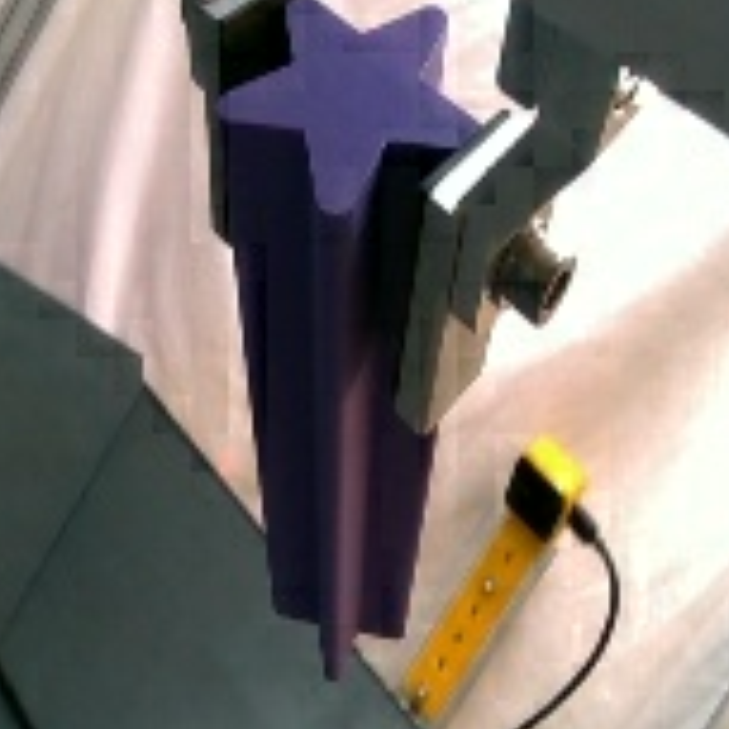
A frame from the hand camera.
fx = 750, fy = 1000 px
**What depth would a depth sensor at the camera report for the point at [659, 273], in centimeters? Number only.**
61.3

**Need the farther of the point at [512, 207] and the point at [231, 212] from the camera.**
point at [231, 212]

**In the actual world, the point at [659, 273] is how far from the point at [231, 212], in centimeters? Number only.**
55.2

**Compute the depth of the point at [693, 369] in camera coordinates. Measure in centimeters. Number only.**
59.2

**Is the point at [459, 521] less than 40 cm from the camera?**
nope

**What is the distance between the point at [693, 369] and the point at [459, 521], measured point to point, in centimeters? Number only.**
19.6

